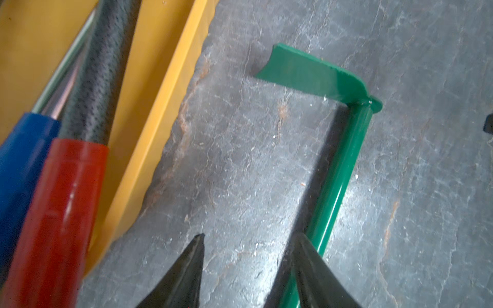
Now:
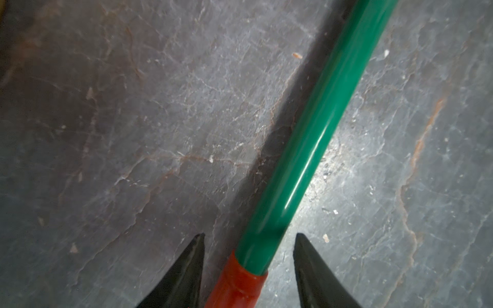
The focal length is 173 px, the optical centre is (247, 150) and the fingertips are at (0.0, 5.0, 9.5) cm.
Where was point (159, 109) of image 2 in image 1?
[224, 224]
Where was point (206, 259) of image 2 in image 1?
out of view
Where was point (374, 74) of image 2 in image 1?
[350, 190]
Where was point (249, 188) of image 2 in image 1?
[279, 270]
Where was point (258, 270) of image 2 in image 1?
out of view
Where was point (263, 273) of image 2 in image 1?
out of view
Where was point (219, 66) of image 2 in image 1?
[258, 195]
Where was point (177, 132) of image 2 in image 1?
[235, 237]
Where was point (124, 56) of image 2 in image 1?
[206, 195]
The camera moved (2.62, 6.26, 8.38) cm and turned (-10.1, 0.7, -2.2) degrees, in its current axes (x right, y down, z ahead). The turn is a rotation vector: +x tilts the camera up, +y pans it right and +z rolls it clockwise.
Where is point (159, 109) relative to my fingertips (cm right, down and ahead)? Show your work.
Same point in image 1: (224, 224)
Lens distortion: small, but non-square pixels can throw off triangulation
Depth ≈ 10.6 cm
Right of the camera ≈ -5.5 cm
Down from the camera ≈ -2.3 cm
Offset = (right, down, depth) - fingertips = (-5.5, -2.3, 10.6) - (0.0, 5.0, 9.5) = (-5.5, -7.3, 1.1) cm
Between the fingers? no
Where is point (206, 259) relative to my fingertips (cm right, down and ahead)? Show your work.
Same point in image 1: out of view, so can't triangulate
Depth ≈ 11.5 cm
Right of the camera ≈ -2.7 cm
Down from the camera ≈ 6.8 cm
Offset = (right, down, depth) - fingertips = (-2.7, 6.8, 11.5) - (0.0, 5.0, 9.5) = (-2.7, 1.8, 2.0) cm
Between the fingers? no
